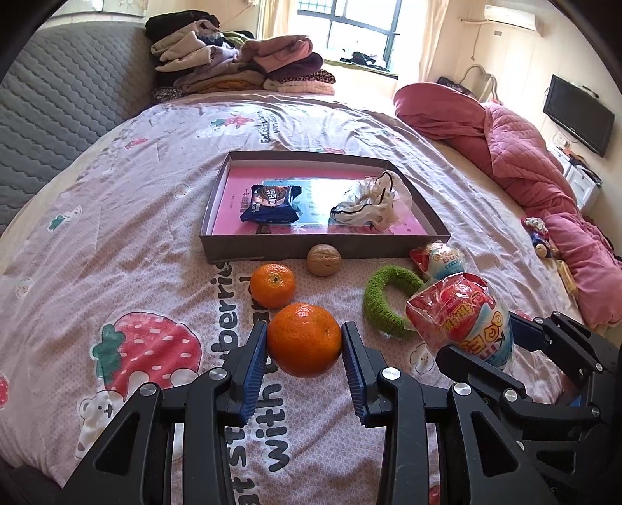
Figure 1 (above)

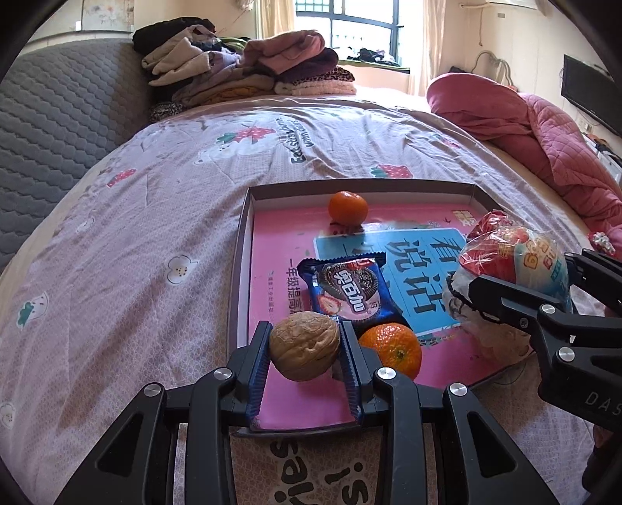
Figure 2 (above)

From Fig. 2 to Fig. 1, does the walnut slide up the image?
yes
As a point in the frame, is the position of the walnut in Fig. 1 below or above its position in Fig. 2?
above
